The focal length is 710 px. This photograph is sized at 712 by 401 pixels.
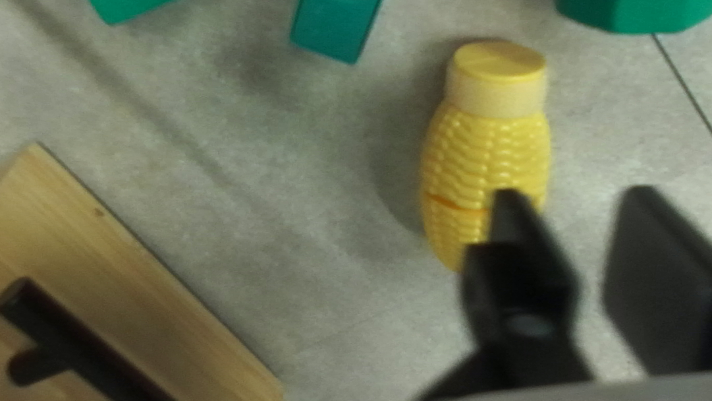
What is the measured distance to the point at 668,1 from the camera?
0.17 metres

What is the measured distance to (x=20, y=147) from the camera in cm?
26.3

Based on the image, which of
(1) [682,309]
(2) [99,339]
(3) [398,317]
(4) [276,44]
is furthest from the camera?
(3) [398,317]

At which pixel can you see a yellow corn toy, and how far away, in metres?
(485, 163), 0.202 metres

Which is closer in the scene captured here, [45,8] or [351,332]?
[45,8]

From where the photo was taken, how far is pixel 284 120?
0.24 m

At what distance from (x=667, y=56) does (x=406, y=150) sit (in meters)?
0.08

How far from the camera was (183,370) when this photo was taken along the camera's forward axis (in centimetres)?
27.0

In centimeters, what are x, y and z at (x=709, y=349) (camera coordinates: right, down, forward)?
(6.1, 2.6, 12.5)

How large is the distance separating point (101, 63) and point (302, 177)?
0.08m

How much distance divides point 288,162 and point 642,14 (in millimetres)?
127

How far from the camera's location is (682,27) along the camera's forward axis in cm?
16.9

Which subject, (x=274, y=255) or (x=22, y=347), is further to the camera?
(x=274, y=255)

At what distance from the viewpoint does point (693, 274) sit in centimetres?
12.6

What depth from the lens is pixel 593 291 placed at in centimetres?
27.5

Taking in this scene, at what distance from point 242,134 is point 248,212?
36 millimetres

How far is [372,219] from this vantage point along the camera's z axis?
0.26 meters

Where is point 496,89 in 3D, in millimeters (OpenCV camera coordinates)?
(37, -30, 193)
